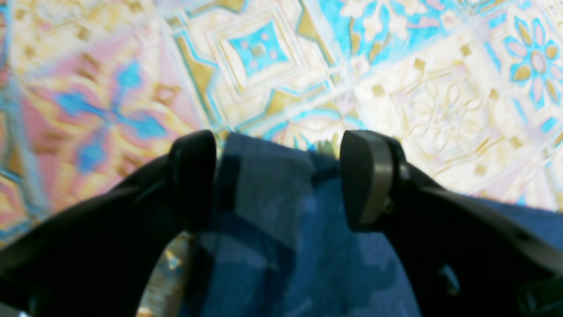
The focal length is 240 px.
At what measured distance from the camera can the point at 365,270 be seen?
0.118 meters

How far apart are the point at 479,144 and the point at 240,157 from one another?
5.69 inches

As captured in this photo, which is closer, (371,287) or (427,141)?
(371,287)

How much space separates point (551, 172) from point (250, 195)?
0.614 ft

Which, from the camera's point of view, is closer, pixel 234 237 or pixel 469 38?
pixel 234 237

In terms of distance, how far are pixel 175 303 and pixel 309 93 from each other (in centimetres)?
13.6

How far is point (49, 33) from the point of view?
0.137m

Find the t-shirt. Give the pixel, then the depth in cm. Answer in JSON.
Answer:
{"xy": [273, 238], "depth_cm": 11.7}

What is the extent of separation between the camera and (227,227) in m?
0.117

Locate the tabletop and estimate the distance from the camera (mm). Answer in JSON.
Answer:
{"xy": [440, 101], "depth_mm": 148}

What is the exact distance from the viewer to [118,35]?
5.47 inches

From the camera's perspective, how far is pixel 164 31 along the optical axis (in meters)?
0.141

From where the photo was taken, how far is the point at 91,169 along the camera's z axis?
128 millimetres

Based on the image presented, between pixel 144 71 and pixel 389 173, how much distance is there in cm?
14.1

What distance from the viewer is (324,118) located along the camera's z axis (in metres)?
0.141

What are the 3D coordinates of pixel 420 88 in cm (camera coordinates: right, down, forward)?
(8.3, -4.5, 14.8)

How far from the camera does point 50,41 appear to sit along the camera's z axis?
0.136 metres

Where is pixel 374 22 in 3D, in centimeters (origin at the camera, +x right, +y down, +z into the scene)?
(5.6, -8.8, 15.1)
